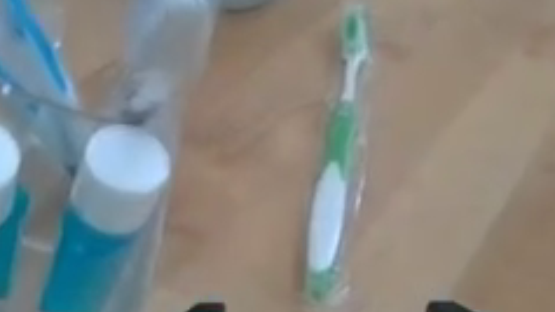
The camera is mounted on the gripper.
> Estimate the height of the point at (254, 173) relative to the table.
0 centimetres.
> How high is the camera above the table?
25 centimetres.
